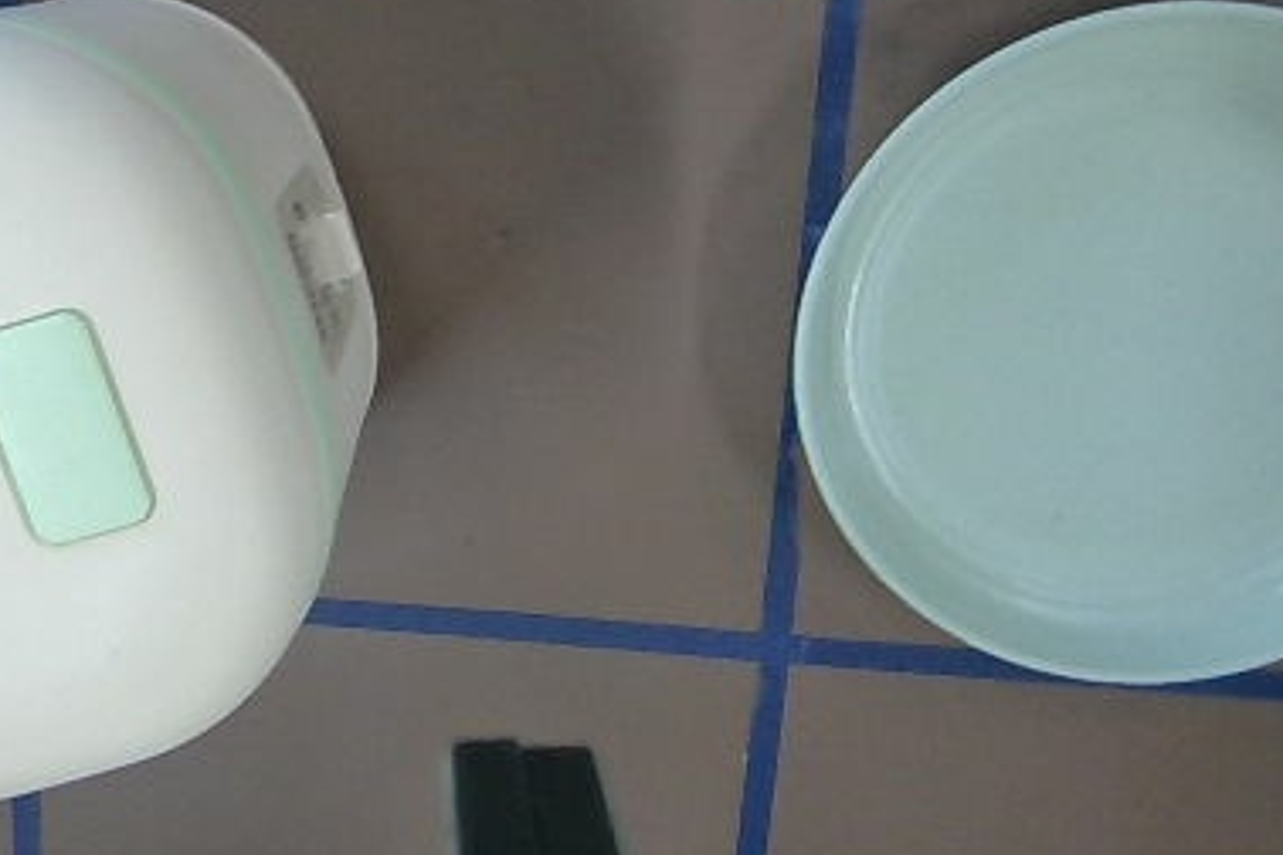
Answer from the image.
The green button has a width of 2.5 centimetres.
